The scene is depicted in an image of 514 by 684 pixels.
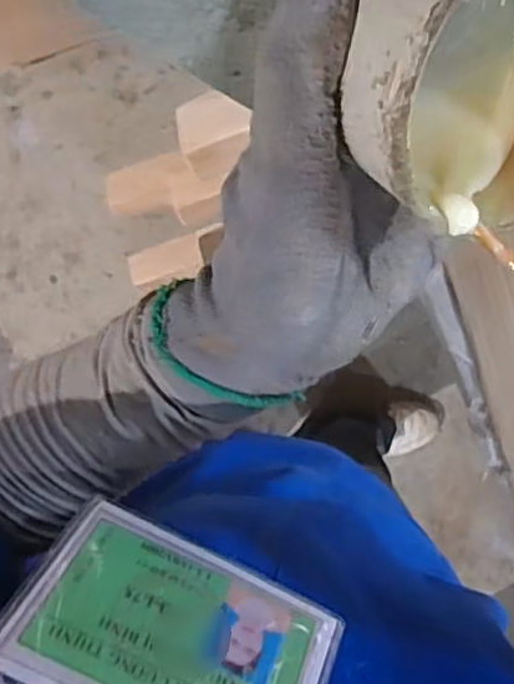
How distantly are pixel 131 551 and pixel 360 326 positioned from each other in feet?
0.358

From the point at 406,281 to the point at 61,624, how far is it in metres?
0.154

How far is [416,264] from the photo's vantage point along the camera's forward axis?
241 millimetres

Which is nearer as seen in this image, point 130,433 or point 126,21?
point 126,21

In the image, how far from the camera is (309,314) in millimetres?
221

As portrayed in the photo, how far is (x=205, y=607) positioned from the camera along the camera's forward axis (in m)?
0.241

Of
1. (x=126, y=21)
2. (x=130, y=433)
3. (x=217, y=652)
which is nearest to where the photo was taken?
(x=126, y=21)

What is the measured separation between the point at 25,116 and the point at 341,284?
1.272 m

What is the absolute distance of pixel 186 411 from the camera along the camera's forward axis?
0.856 feet

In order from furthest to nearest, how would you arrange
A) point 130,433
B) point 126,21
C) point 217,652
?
point 130,433
point 217,652
point 126,21

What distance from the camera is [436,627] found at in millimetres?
289

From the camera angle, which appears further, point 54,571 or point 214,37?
point 54,571

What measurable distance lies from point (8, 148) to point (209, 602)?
49.73 inches

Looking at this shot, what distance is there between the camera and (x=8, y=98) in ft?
4.363

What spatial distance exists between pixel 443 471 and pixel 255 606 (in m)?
1.159

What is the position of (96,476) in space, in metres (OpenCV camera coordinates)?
(-0.065, 0.055, 0.300)

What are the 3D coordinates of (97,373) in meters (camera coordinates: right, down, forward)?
(-0.058, 0.012, 0.270)

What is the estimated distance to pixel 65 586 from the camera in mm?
234

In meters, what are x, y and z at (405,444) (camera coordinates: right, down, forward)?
(0.278, 0.191, 1.325)

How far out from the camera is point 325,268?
0.210 meters

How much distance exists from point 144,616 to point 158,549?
0.080 feet

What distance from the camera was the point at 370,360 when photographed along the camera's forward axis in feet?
4.489
